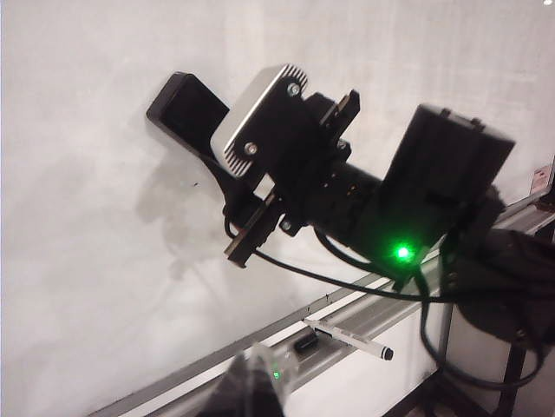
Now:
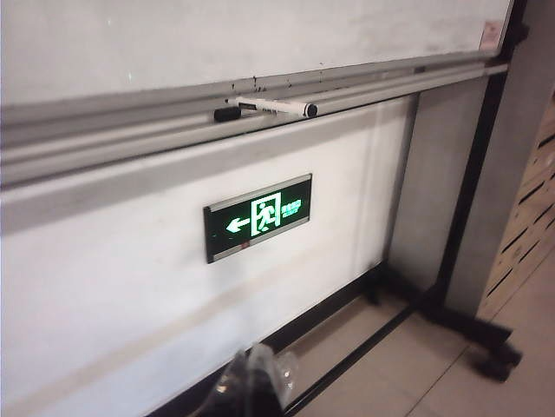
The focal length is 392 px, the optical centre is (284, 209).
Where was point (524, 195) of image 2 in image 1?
out of view
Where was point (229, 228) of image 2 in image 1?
hidden
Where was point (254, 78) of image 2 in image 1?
[326, 296]
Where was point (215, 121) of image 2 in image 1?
[297, 353]
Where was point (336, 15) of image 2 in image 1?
hidden
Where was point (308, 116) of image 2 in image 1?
[384, 358]
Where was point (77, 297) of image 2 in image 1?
out of view
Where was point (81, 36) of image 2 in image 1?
[191, 320]
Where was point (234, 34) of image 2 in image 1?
[311, 270]
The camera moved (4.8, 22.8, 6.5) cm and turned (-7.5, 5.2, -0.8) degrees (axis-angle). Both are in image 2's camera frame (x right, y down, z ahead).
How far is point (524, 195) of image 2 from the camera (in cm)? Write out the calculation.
Same point in image 1: out of view, so can't triangulate
Depth ≈ 129.3 cm
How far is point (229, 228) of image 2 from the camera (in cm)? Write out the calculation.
Same point in image 1: hidden, so can't triangulate
Depth ≈ 100.3 cm
